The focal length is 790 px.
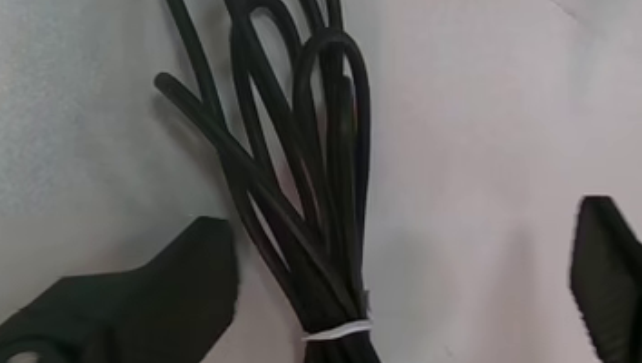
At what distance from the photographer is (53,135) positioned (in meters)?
0.16

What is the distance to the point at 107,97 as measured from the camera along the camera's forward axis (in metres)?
0.17

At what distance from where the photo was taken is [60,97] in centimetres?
16.2

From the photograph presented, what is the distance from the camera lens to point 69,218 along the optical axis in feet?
0.53
